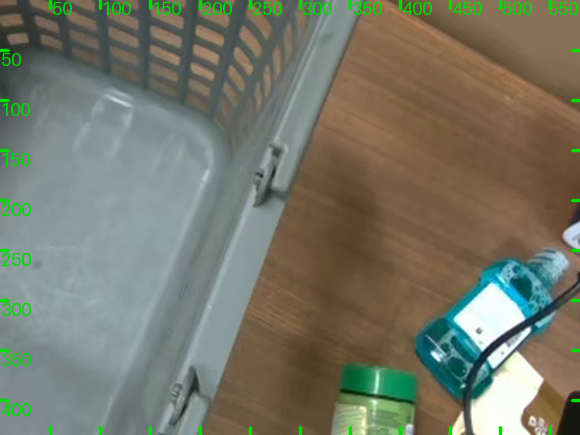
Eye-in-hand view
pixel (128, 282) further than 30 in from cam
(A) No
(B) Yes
(A) No
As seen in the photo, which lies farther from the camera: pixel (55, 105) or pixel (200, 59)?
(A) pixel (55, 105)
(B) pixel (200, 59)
(A) pixel (55, 105)
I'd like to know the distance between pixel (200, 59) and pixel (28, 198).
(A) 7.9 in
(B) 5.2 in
(A) 7.9 in
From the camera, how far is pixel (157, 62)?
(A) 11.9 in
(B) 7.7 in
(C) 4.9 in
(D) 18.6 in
(D) 18.6 in
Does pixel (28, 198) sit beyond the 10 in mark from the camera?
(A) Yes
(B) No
(A) Yes
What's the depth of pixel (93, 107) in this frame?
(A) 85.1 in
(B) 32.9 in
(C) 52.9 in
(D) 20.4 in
(D) 20.4 in
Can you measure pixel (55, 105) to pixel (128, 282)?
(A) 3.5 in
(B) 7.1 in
(B) 7.1 in
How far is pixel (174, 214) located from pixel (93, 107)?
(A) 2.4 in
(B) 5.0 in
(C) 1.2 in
(B) 5.0 in
